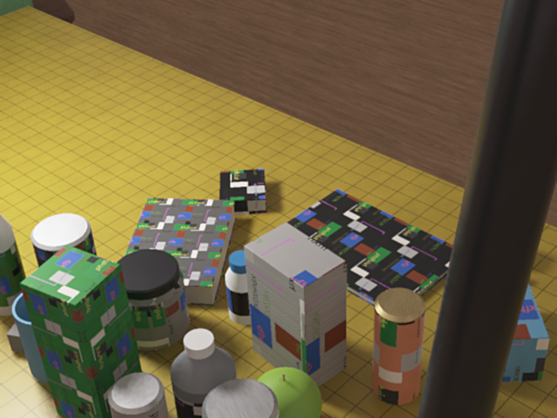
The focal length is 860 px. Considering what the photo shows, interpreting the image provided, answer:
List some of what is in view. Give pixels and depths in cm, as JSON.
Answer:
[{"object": "book", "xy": [189, 240], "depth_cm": 116.6}, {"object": "bottle", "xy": [198, 372], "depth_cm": 85.8}]

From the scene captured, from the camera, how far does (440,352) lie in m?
0.563

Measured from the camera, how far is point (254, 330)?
39.94 inches

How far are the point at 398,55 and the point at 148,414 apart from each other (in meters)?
2.575

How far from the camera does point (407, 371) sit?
925 millimetres

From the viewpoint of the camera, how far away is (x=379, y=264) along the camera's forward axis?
1145 mm

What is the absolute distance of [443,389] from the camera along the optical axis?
572 mm

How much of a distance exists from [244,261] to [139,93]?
0.653 m

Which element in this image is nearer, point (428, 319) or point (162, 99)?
point (428, 319)

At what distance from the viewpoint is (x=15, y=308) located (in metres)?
0.981

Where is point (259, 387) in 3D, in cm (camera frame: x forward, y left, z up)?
(84.5, 1.8, -17.5)

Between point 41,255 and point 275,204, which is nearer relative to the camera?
point 41,255

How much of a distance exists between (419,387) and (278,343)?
16.4 cm

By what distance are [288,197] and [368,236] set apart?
0.524 feet

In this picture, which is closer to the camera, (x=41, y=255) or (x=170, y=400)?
(x=170, y=400)

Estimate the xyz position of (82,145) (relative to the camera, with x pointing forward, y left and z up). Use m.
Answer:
(1.444, 0.329, 0.106)

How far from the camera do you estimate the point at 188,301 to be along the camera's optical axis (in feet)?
3.645

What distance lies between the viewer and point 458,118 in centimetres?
280.3
